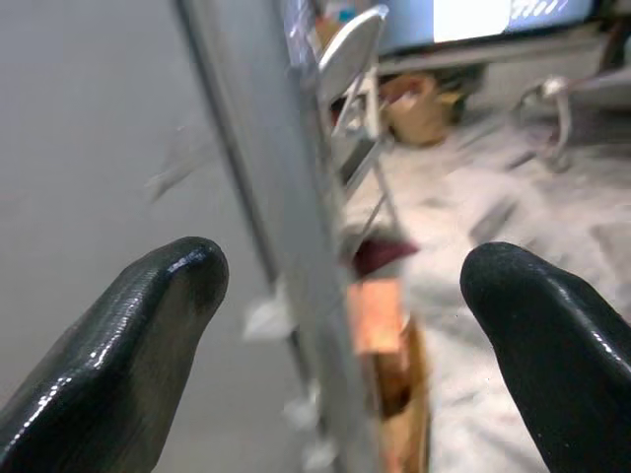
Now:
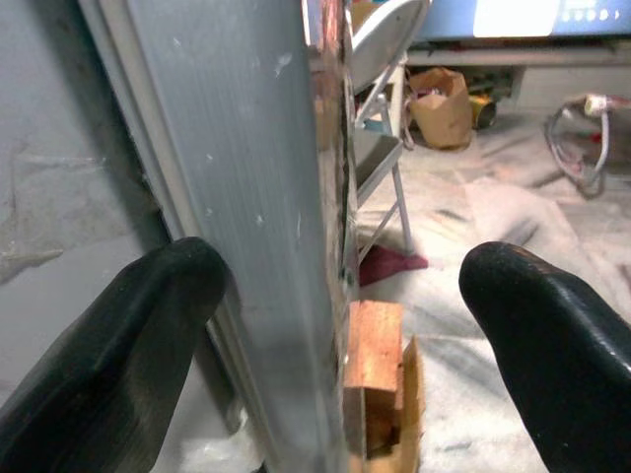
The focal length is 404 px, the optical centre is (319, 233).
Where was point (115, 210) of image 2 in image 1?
[216, 152]
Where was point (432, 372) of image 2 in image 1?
[433, 339]
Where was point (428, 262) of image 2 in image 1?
[418, 247]
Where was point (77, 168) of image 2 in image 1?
[202, 133]
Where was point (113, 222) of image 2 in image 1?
[216, 158]
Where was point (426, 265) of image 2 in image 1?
[417, 250]
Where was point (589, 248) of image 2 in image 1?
[563, 218]
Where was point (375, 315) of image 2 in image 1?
[373, 294]
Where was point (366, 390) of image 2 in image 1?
[374, 356]
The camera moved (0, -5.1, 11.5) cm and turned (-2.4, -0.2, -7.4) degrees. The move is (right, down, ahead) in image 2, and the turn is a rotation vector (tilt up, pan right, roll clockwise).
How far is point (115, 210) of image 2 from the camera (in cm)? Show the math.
Match in image 1: (216, 152)
Lens distortion: small
Corrected for the turn = (216, 152) rotated by (2.4, 0.2, 7.4) degrees = (229, 122)
Shift in x = 229 - 115 = 114 px
Pixels from centre = 229 - 319 = -90 px
Depth = (focal length * move right - pixels from centre * move ahead) / shift = (404 * 0 - (-90) * 11.5) / 114 = (0 - (-1035)) / 114 = 1035 / 114 = 9.1 cm
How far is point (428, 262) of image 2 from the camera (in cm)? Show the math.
Match in image 1: (418, 247)
Lens distortion: small
Corrected for the turn = (418, 247) rotated by (2.4, 0.2, 7.4) degrees = (418, 243)
Shift in y = 243 - 262 = -19 px
Pixels from centre = 243 - 233 = 10 px
Depth = (focal length * move down - pixels from centre * move ahead) / shift = (404 * (-5.1) - 10 * 11.5) / (-19) = (-2060.4 - 115) / (-19) = -2175.4 / (-19) = 114.5 cm
